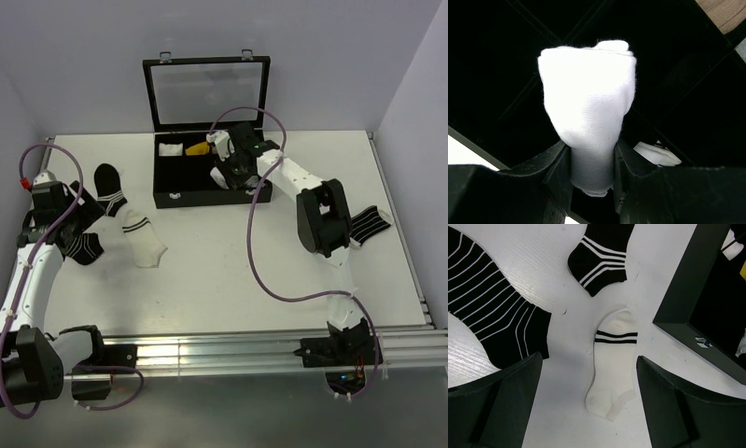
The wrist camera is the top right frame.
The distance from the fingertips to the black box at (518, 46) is 10.1 centimetres.
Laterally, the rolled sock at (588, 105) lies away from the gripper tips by 0.1 centimetres left.
